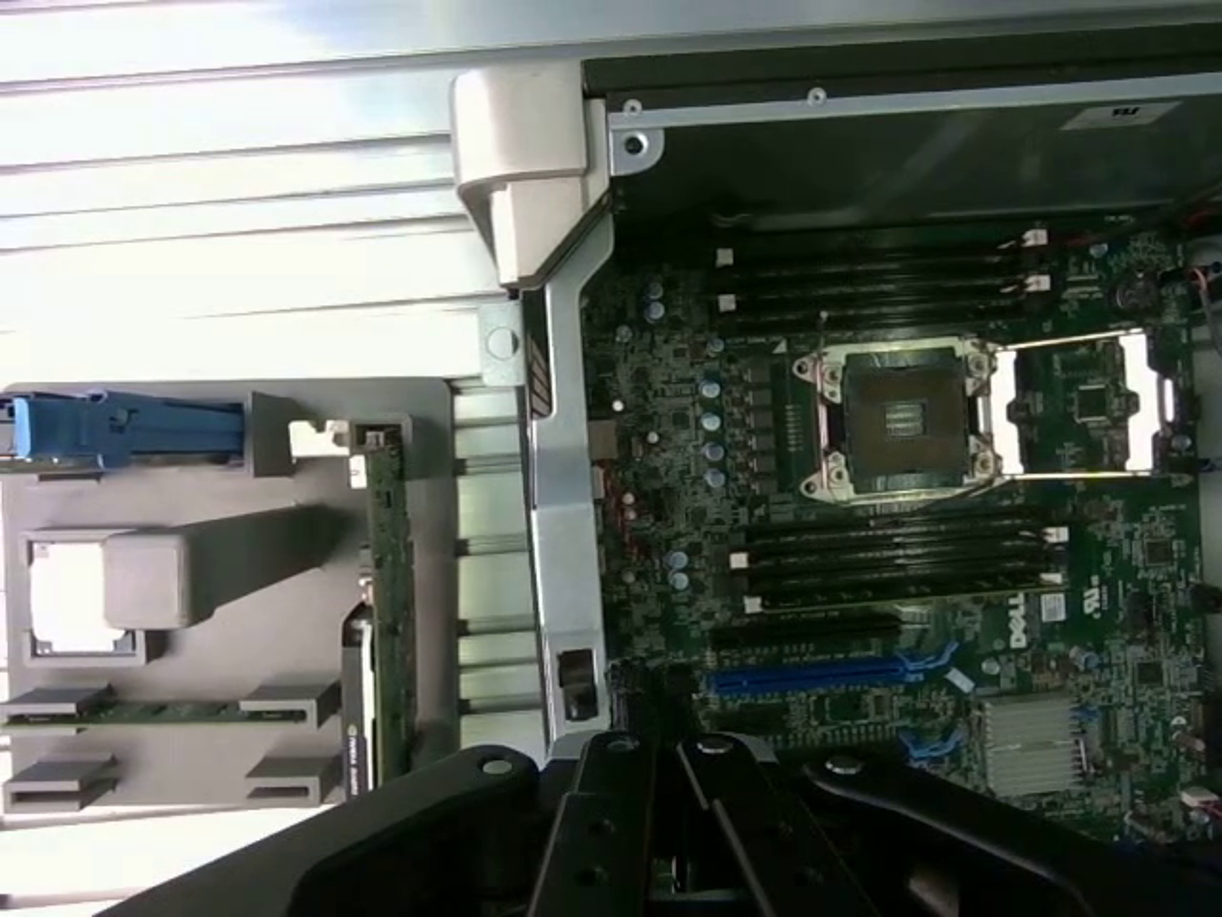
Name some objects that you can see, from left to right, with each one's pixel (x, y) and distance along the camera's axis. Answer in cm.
- green expansion card: [390, 581]; 30.9 cm
- green motherboard: [927, 495]; 35.2 cm
- silver heatsink: [1032, 744]; 35.4 cm

